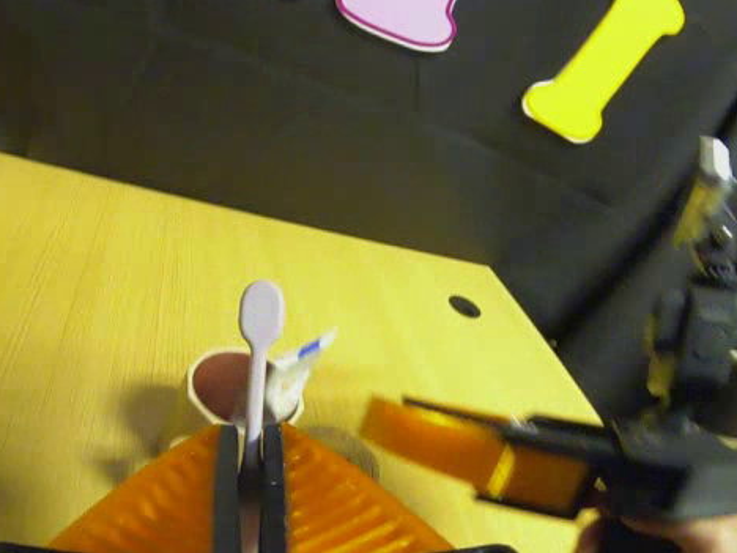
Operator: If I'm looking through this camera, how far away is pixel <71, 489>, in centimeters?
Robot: 26.3
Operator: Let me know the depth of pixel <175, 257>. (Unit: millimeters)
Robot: 507
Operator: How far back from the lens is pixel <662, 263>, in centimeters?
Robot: 80.9
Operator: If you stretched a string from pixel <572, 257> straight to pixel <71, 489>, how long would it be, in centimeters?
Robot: 83.3
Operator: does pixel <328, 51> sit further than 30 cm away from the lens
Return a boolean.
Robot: True
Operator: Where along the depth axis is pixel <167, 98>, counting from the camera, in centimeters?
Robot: 47.5
